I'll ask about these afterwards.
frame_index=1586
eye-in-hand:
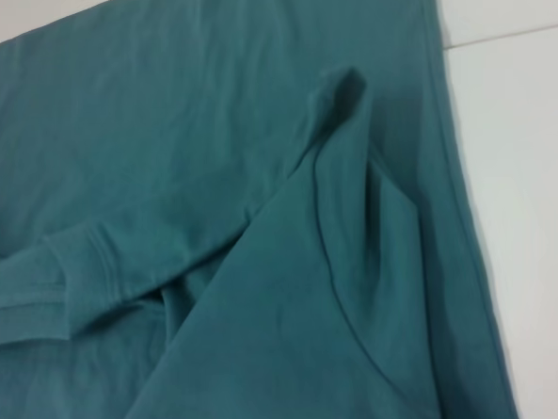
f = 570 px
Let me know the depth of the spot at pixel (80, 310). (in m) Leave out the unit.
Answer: 0.304
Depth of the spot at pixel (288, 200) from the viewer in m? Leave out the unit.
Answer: 0.286
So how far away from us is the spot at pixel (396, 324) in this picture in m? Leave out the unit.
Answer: 0.243
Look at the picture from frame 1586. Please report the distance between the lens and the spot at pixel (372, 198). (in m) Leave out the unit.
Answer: 0.275
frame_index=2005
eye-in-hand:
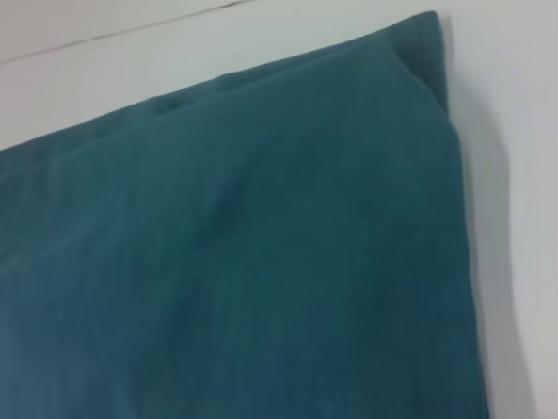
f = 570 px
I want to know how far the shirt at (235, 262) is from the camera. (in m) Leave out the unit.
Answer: 0.279
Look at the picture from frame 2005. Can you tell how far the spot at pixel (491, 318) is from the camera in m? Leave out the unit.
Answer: 0.235
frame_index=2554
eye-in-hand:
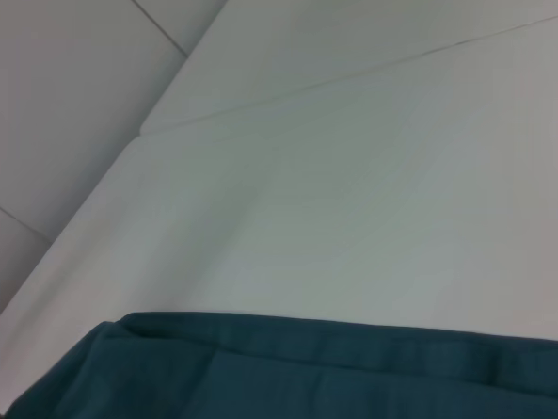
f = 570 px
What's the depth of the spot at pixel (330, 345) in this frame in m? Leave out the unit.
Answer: 0.340
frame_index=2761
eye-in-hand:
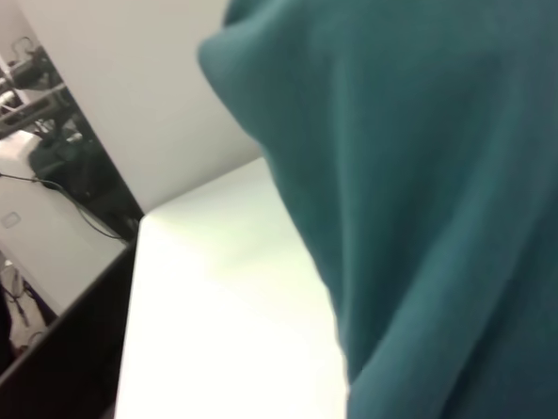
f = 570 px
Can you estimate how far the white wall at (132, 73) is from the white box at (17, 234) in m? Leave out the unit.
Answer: 1.238
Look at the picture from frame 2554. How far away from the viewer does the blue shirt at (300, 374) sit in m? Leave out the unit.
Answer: 0.336
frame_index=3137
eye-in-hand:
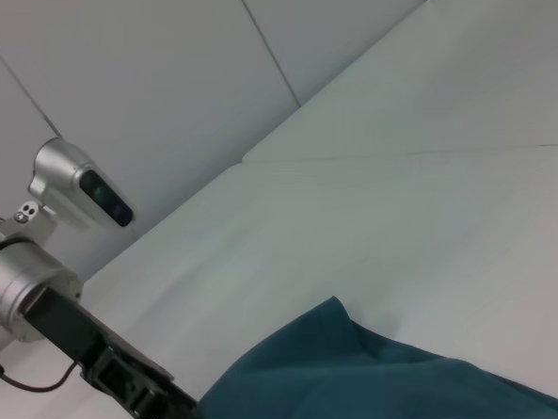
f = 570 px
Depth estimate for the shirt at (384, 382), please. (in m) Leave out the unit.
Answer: 0.354
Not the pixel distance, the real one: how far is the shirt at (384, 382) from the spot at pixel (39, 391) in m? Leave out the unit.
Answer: 0.442
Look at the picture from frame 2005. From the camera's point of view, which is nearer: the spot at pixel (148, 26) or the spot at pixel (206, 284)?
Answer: spot at pixel (206, 284)
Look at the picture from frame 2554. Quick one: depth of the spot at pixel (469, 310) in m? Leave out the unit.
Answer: 0.305
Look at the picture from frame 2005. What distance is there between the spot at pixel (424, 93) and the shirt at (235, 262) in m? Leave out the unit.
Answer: 0.123
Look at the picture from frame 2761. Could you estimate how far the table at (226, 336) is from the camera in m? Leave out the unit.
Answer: 0.420
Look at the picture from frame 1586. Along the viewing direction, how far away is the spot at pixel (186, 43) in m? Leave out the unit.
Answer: 0.424
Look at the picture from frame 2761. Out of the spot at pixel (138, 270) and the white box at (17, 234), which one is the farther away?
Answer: white box at (17, 234)
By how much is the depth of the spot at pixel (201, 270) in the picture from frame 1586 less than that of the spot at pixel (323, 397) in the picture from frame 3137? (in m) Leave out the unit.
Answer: 0.072
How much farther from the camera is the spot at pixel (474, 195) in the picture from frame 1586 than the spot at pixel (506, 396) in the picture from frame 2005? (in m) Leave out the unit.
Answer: 0.045
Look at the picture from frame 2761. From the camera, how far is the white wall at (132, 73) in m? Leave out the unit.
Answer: 0.671
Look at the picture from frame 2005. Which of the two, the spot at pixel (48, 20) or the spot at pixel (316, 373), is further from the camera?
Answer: spot at pixel (48, 20)
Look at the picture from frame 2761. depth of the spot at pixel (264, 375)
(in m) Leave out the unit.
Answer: 0.367
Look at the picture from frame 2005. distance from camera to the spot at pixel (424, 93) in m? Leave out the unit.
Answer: 0.276
